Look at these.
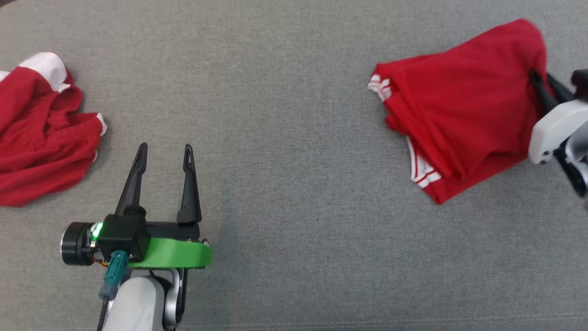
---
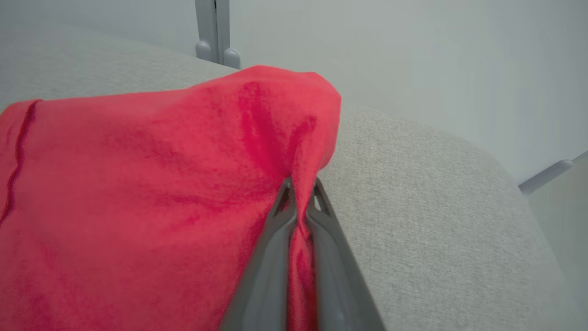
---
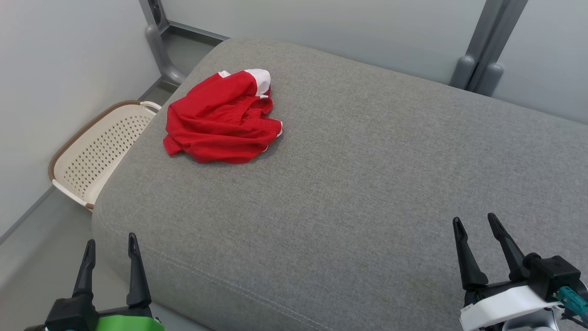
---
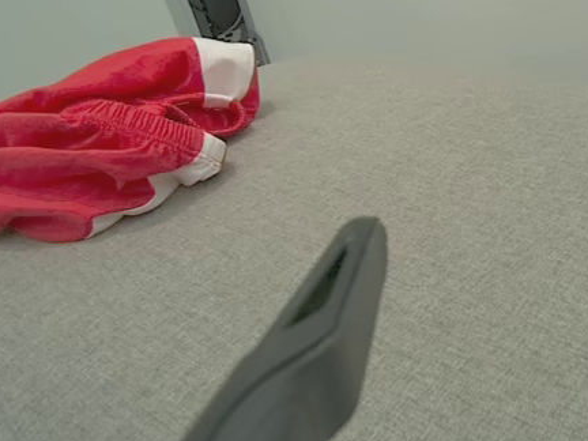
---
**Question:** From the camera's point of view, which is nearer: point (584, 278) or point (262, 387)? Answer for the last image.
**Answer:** point (262, 387)

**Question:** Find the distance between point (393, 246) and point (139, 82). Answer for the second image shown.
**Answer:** 0.266 m

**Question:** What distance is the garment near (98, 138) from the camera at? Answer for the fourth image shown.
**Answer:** 0.419 m

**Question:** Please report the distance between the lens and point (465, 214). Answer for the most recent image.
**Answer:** 0.334 m

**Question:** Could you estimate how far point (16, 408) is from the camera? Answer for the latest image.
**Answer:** 0.339 m

